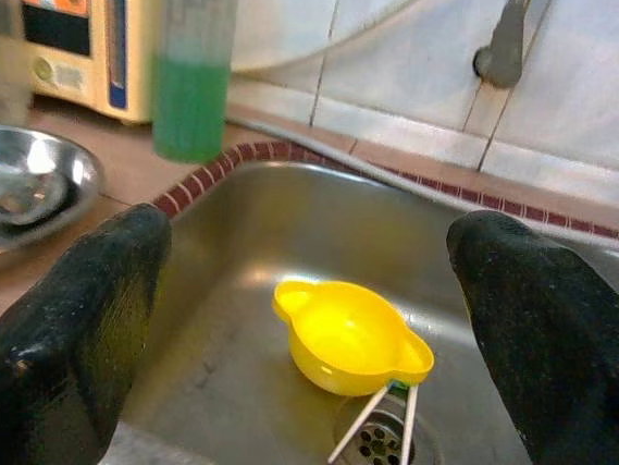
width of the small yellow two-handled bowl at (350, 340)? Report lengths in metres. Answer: 0.114 metres, roughly.
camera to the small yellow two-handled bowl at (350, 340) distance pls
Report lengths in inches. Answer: Close to 14.8 inches.
